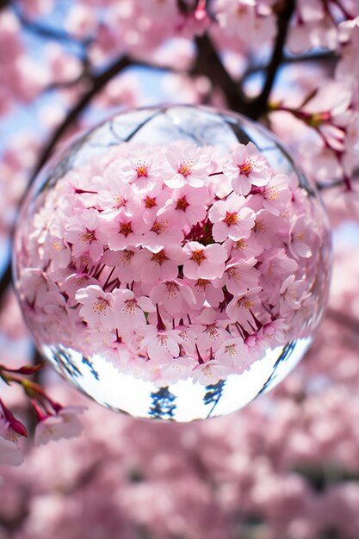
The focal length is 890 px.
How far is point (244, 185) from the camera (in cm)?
22.1
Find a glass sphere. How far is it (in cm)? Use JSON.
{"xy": [174, 261], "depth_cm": 21.7}
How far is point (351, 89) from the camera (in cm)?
27.1
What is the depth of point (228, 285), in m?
0.219
